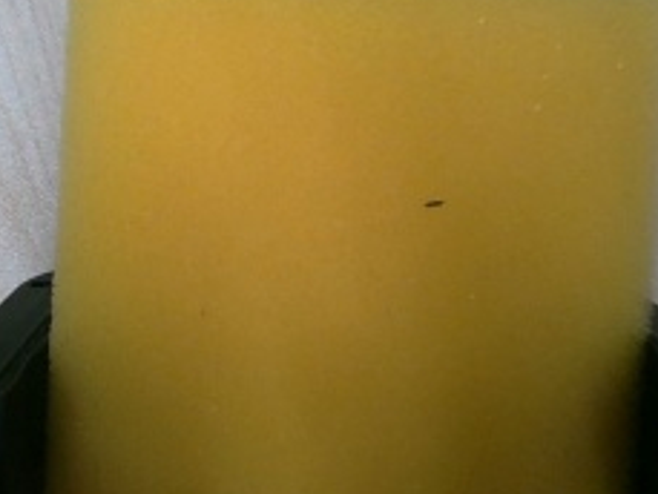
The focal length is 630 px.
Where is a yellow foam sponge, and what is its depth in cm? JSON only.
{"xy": [363, 139], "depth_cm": 5.9}
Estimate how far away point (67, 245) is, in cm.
6.4
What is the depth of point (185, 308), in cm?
6.0
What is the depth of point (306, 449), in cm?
6.1
